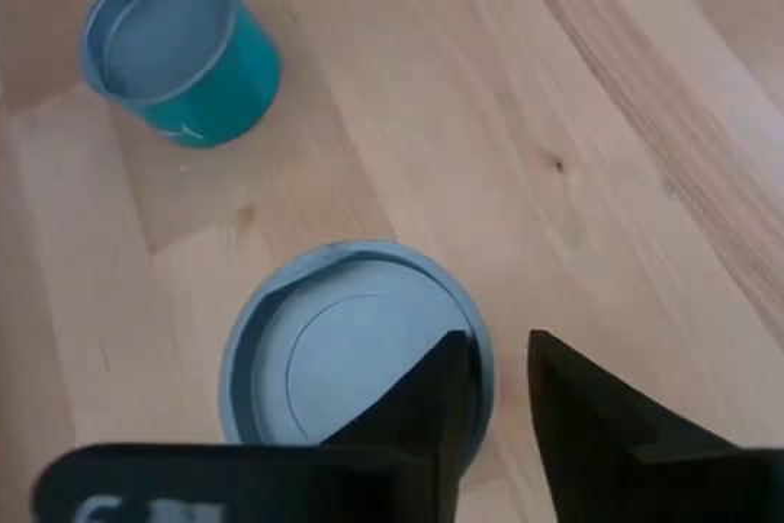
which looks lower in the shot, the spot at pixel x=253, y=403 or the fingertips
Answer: the spot at pixel x=253, y=403
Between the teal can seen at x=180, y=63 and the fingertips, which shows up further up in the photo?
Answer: the teal can seen at x=180, y=63
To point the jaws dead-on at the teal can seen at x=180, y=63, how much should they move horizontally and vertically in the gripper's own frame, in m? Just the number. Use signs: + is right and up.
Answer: (-0.112, 0.067)
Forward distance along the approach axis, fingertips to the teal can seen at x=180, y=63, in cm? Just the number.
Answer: 9.3
